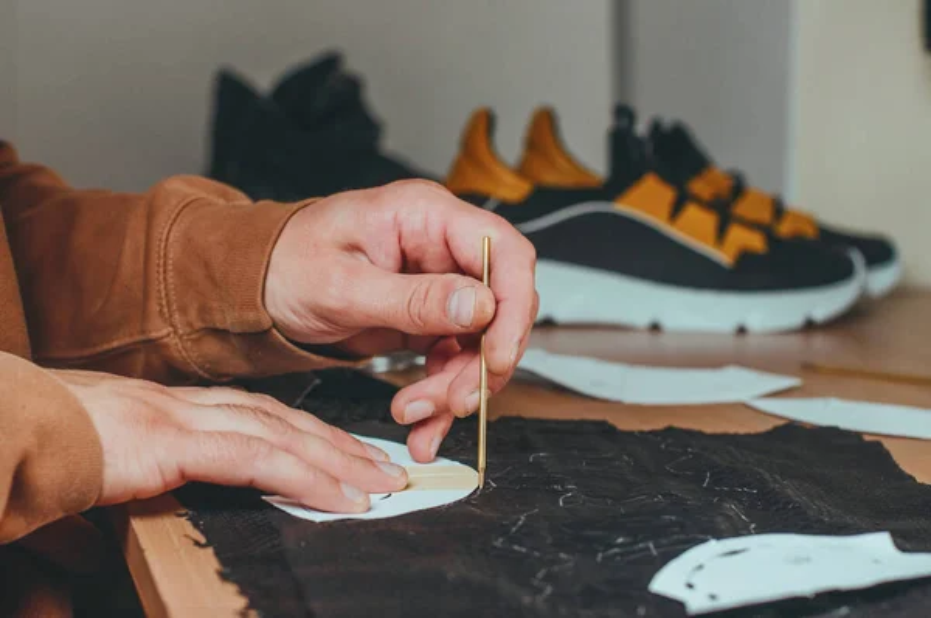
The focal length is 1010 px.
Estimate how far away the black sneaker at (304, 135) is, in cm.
156.2
